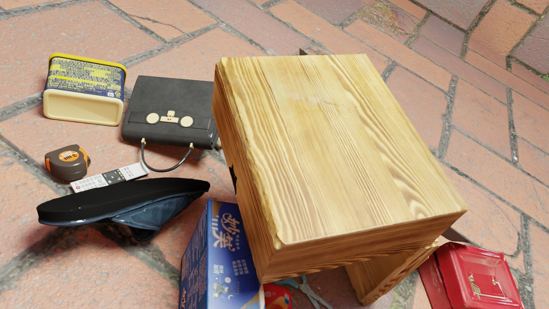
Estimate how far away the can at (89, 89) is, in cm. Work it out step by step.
Opposite edges: (44, 86), (123, 95)
Real span ≈ 14.8 cm
Span in the image = √((123 - 44)² + (95 - 86)²) = 80 px
Focal length ≈ 390 px
Distance = focal length × real span / span in the image = 390 × 14.8 / 80 = 72.2 cm
